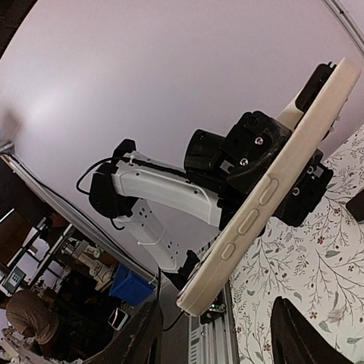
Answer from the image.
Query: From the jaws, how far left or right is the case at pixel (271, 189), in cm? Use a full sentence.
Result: In the left-right direction, the case at pixel (271, 189) is displaced from the claw by 2.2 cm to the right.
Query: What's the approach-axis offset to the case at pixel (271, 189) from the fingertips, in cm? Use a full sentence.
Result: The fingertips would draw even with the case at pixel (271, 189) after a forward move of 2.7 cm.
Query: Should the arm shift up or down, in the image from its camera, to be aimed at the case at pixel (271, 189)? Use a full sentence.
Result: In the camera picture, the jaws need to travel toward the case at pixel (271, 189) by going up.
